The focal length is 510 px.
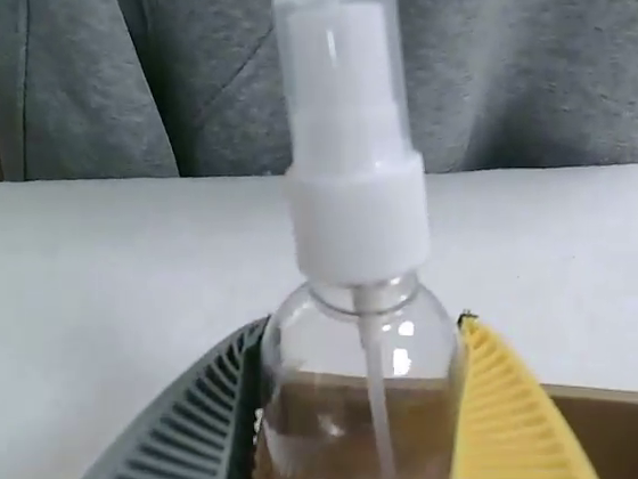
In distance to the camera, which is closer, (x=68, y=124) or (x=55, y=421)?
(x=55, y=421)

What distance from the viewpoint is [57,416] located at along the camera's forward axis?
0.206 m

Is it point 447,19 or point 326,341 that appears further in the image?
point 447,19

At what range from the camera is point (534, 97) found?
34.5cm

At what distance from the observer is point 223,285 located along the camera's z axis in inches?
10.31

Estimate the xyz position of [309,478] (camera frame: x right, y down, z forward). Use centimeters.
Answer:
(-0.2, 4.9, 10.4)

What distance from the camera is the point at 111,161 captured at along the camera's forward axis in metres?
0.376

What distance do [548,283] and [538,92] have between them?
149 mm

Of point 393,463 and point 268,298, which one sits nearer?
point 393,463

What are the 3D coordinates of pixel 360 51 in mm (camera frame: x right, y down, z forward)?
(7, -30, 85)

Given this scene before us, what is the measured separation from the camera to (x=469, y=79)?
32.7 centimetres

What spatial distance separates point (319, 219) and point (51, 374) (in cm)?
18.3

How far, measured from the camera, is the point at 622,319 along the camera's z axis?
23.9 cm

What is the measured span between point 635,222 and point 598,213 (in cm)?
2.0

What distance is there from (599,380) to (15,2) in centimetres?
37.2

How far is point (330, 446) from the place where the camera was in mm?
100

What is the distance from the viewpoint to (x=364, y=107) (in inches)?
3.42

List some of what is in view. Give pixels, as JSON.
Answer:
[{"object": "clear bottle", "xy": [352, 425]}]
